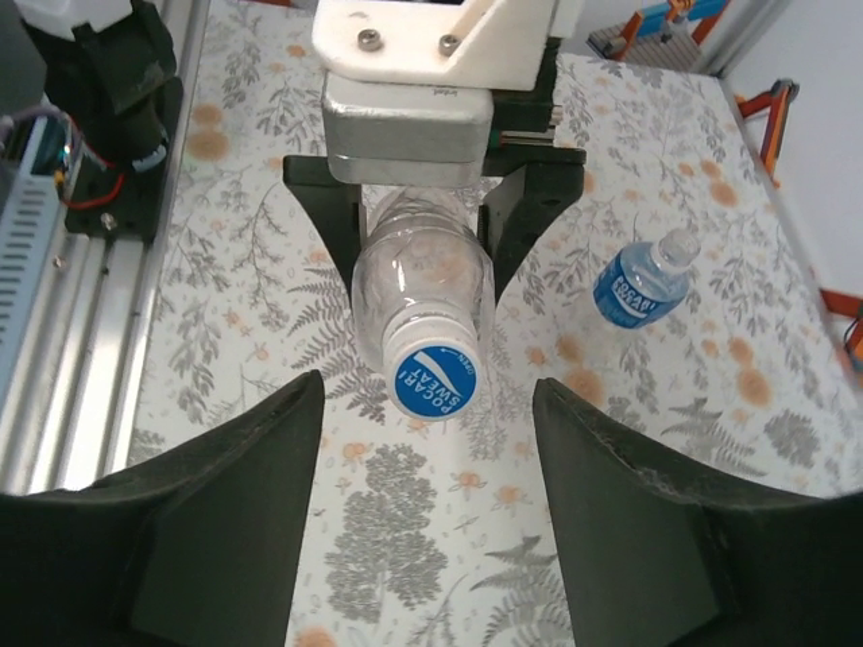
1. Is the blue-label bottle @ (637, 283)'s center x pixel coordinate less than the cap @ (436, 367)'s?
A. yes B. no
B.
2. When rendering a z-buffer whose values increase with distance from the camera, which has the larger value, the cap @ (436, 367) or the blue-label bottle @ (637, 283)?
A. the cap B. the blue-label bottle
B.
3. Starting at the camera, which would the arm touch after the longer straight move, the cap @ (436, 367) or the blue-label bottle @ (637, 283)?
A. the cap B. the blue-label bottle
B.
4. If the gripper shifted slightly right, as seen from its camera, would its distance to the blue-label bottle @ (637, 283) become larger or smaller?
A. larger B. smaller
B.
